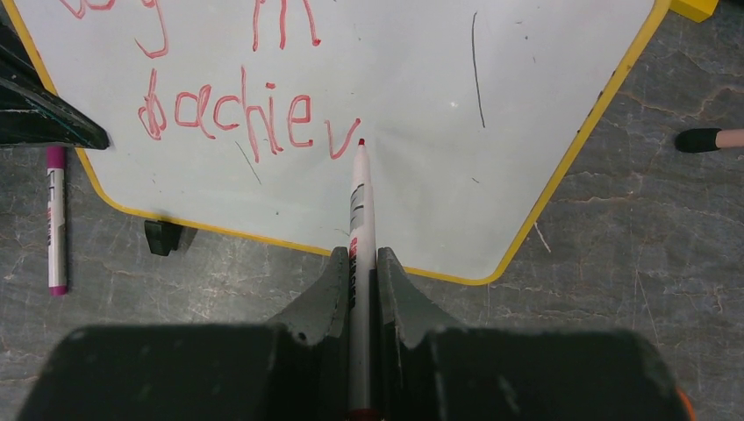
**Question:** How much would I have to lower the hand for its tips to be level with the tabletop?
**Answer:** roughly 158 mm

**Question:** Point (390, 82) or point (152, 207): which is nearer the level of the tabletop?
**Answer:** point (152, 207)

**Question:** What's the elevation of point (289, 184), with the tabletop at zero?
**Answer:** roughly 64 mm

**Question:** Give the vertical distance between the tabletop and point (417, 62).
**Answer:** roughly 134 mm

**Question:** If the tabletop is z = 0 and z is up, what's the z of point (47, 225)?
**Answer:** roughly 0 mm

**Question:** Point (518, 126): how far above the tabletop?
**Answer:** roughly 119 mm

